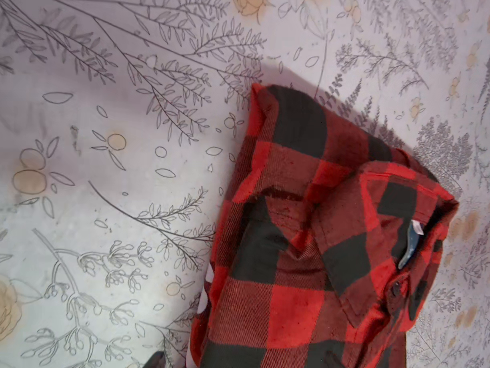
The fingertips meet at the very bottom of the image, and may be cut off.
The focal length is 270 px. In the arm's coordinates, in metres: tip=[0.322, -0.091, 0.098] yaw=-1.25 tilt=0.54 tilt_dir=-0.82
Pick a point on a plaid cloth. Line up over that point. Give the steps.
Plaid cloth: at (308, 291)
Where the gripper would land: (175, 263)
Offset right in the picture ≈ 0.077 m
Offset up in the picture ≈ -0.020 m
Picture right, in the arm's axes = (cos(yaw), sin(yaw)) = (cos(-1.25), sin(-1.25)) = (0.315, -0.949)
Picture up, in the arm's axes = (-sin(yaw), cos(yaw)) = (0.949, 0.315)
Move = offset right × picture right + offset up × picture up = 0.077 × (0.315, -0.949) + (-0.020) × (0.949, 0.315) = (0.005, -0.079) m
Target = tip + move = (0.322, -0.091) + (0.005, -0.079) = (0.327, -0.170) m
Length of the move = √(0.005² + (-0.079)²) = 0.079 m
Lined up already (within 0.02 m)? 0.079 ≥ 0.02, so no
